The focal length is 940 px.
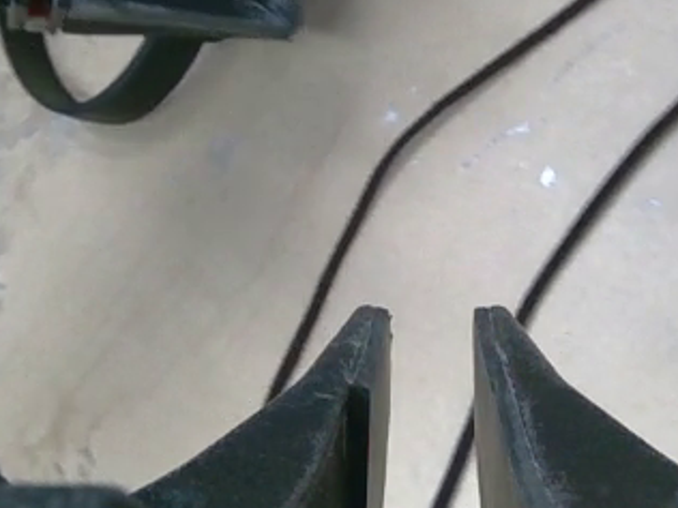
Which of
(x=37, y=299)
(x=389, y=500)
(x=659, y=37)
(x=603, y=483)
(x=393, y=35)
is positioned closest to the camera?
(x=603, y=483)

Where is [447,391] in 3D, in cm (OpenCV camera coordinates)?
(3.8, 4.7, 32.0)

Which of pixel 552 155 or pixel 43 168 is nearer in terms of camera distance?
pixel 552 155

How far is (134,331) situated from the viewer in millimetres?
414

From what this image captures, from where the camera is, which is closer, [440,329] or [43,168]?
[440,329]

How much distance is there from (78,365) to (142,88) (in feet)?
0.41

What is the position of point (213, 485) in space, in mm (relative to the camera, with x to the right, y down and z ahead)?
(-10, 19, 80)

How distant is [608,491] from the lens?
74 millimetres

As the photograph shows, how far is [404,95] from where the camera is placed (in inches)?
13.92

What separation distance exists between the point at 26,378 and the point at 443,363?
0.22m

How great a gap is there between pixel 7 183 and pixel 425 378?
26.5cm

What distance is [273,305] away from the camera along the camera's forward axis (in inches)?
14.63

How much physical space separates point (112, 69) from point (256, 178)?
4.52 inches

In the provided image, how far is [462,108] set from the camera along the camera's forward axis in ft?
1.11

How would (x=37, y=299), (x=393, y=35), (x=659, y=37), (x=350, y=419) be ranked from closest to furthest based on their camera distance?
1. (x=350, y=419)
2. (x=659, y=37)
3. (x=393, y=35)
4. (x=37, y=299)

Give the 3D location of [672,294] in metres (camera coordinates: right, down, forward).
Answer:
(0.104, 0.013, 0.280)

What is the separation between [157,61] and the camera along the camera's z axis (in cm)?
40.3

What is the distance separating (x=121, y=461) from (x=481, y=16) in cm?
23.5

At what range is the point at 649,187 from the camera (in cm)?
29.1

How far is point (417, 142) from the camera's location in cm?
34.6

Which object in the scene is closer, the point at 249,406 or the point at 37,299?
the point at 249,406

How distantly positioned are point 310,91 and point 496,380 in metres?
0.29

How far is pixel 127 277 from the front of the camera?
1.386 ft
